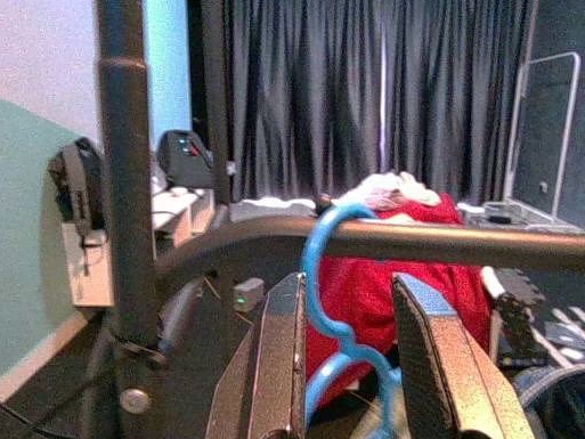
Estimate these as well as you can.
From the lens, the point at 422,287 is about 0.099 m away.
Along the depth axis, the point at 370,290 lies beyond the point at 474,429 by 1.201 m.
From where the picture was taken, the point at 289,351 is about 0.078 m away.
The point at 438,356 is at a depth of 0.077 m.
The point at 235,358 is at a depth of 0.079 m.
